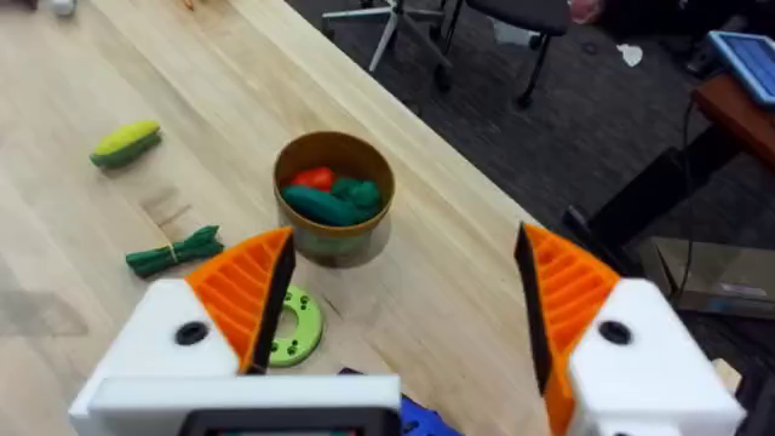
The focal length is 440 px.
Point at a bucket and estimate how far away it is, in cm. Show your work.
Position in the image: (334, 150)
Endpoints: (334, 132), (334, 256)
Size in pixels = 256 - 132 = 124 px
Real size: about 15.1 cm
Depth = focal length * real size / size in pixels = 440 * 15.1 / 124 = 53.6 cm
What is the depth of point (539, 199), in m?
1.87
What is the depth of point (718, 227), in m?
2.02
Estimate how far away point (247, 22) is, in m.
0.77
